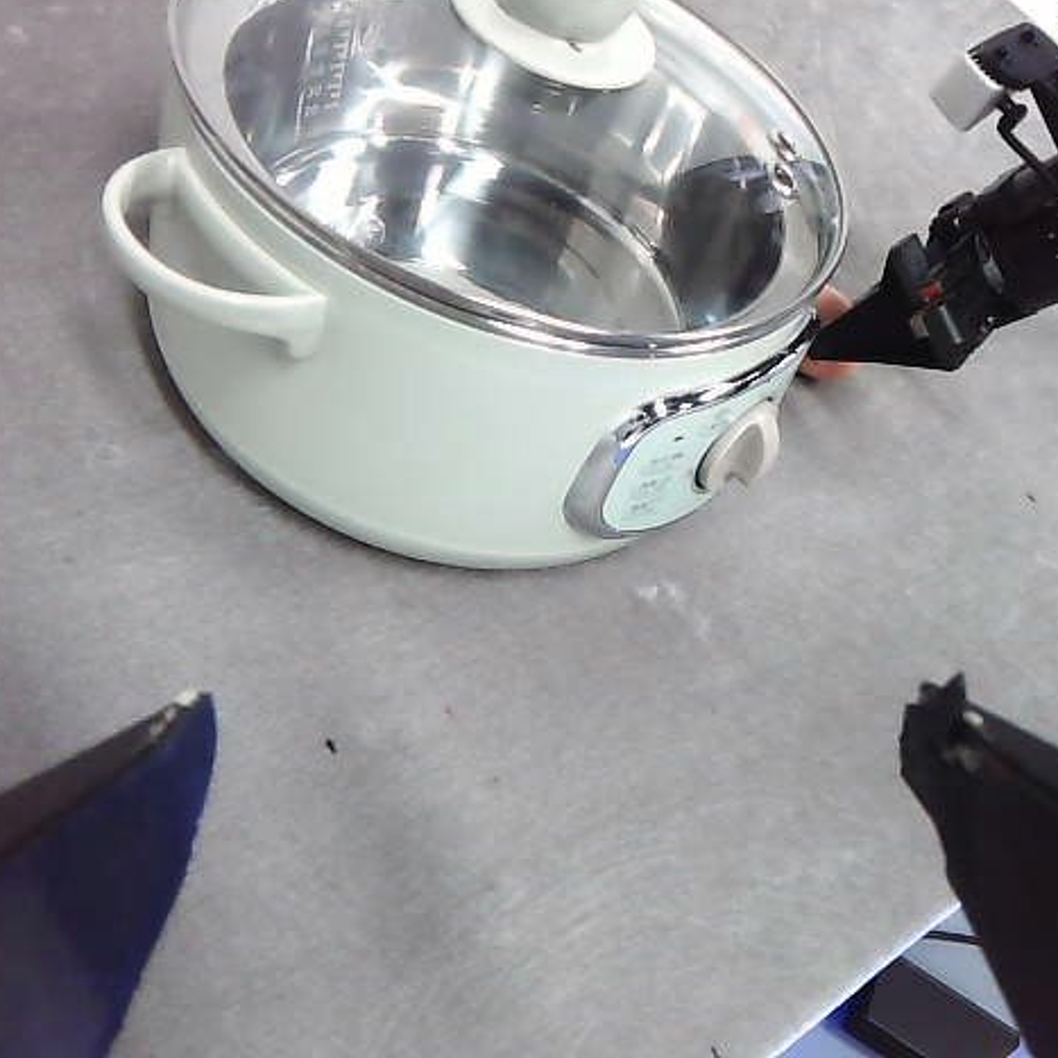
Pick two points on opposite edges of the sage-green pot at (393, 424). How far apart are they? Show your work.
Real span ≈ 22.6 cm
Edges: (125, 270), (837, 270)
Apparent span = 837 − 125 = 712 px
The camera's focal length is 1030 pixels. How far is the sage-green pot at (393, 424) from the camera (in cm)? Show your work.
Distance from the camera = focal length × real span ÷ apparent span = 1030 × 22.6 ÷ 712 = 32.7 cm
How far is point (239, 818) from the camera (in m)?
0.320
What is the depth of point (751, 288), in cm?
37.6
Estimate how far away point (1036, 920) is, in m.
0.105
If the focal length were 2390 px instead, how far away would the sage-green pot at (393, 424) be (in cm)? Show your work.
Distance from the camera = focal length × real span ÷ apparent span = 2390 × 22.6 ÷ 712 = 75.9 cm
